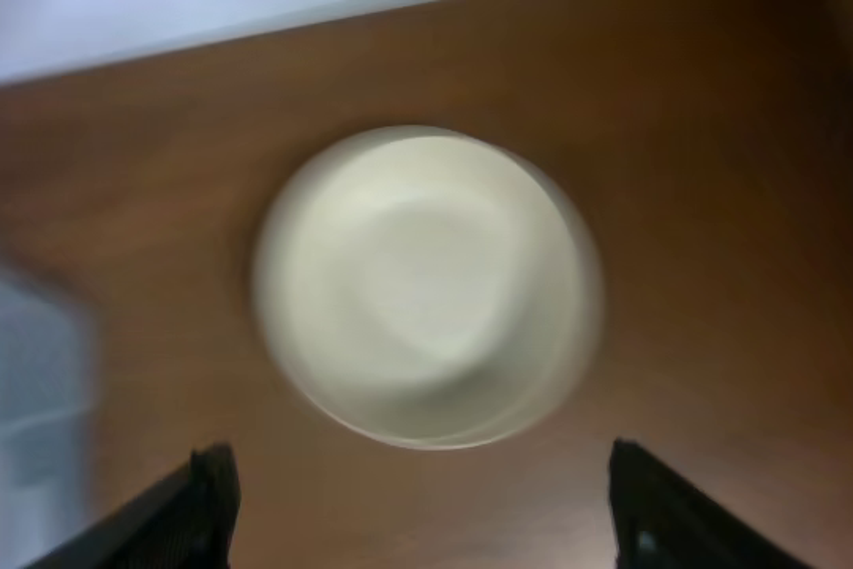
Query: Current distance from fingertips to the cream bowl at column 430, row 285 (cm)?
Result: Approximately 28.5 cm
